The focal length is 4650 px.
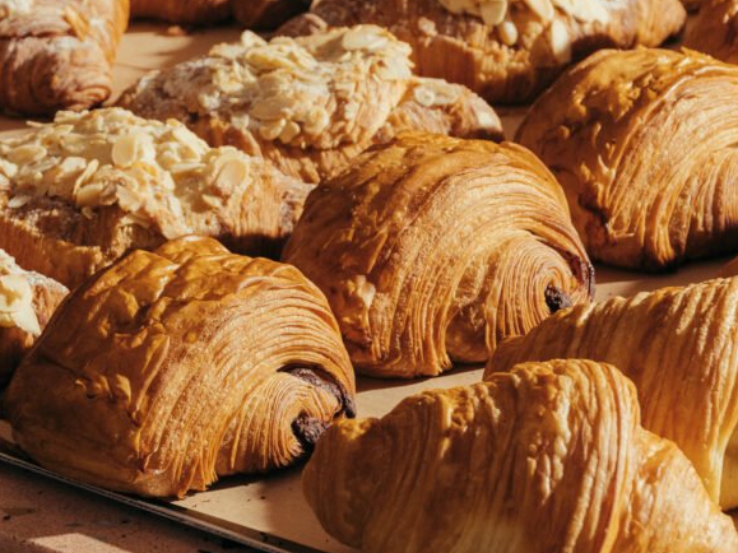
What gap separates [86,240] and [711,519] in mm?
898

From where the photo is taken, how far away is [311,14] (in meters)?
4.40

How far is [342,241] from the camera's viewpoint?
11.2 feet

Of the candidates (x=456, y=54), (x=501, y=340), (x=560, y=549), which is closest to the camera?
(x=560, y=549)

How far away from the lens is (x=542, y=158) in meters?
3.79

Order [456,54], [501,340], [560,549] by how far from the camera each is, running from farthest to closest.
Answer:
[456,54]
[501,340]
[560,549]

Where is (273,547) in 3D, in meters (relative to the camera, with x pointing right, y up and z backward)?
(-0.06, -0.17, -3.00)

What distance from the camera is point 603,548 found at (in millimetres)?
2769

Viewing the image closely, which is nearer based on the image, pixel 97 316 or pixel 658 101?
pixel 97 316

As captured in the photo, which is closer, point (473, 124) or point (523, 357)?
point (523, 357)

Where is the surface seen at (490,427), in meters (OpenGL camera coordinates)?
(0.07, -0.09, -2.86)

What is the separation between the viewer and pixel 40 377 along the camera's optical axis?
3.14m

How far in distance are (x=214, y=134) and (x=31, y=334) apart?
57 centimetres

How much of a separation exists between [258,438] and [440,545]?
0.98 feet

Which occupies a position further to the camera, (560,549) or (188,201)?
(188,201)

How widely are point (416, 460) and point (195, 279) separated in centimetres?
35

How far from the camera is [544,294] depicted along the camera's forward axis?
3432 millimetres

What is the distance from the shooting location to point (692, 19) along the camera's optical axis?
4.23 meters

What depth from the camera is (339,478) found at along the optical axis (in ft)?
9.63

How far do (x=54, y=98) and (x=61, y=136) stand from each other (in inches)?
16.9

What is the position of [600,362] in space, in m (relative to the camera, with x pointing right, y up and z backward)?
(0.15, -0.06, -3.00)

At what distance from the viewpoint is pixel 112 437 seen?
3044 mm

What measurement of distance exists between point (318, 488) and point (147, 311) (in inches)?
9.4
